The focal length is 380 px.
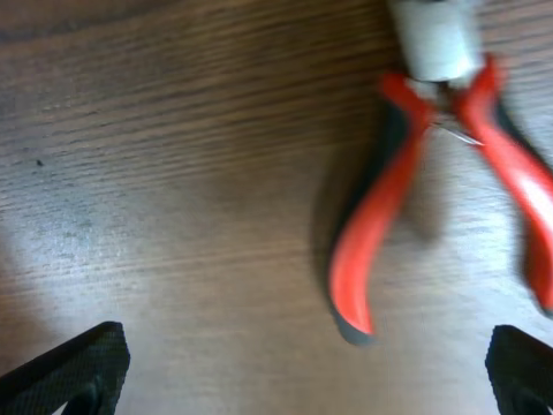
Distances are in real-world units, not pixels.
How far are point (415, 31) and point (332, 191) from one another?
0.045 meters

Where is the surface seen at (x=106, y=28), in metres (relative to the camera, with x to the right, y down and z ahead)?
(-0.038, -0.041, 0.087)

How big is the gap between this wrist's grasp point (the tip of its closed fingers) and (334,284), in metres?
0.019

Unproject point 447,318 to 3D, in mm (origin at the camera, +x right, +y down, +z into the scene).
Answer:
(58, 38, 123)

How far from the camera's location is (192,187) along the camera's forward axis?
107 millimetres

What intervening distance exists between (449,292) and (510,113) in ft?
0.194

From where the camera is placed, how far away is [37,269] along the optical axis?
0.132 metres

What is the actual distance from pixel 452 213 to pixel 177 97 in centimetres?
7.9

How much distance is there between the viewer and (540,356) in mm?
71

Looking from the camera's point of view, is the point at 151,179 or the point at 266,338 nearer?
the point at 151,179

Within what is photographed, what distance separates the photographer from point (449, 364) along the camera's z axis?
135mm

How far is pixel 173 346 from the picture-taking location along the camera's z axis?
0.146 meters

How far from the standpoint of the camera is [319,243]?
0.112 metres

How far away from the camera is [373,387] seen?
14.7cm

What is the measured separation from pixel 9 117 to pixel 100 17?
0.039 meters

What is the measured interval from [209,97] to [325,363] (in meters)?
0.106

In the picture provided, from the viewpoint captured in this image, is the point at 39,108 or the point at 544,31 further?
the point at 39,108

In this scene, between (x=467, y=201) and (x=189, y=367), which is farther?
(x=189, y=367)

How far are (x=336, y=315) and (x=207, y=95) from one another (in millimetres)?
72

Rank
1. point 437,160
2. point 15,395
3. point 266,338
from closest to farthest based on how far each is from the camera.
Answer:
1. point 15,395
2. point 437,160
3. point 266,338

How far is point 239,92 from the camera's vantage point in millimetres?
91

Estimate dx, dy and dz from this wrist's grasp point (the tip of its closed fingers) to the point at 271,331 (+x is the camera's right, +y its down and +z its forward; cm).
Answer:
(-0.9, 1.0, 4.1)

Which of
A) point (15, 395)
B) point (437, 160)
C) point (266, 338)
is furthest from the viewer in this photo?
point (266, 338)

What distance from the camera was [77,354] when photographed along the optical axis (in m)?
0.079

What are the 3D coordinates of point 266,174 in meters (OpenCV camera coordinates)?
(-0.002, -0.009, 0.102)

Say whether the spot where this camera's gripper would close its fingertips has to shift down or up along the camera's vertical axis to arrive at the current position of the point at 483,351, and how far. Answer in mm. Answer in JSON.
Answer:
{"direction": "down", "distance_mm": 18}

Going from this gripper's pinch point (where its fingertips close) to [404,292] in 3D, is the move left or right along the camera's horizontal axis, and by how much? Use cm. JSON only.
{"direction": "right", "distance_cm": 3.4}
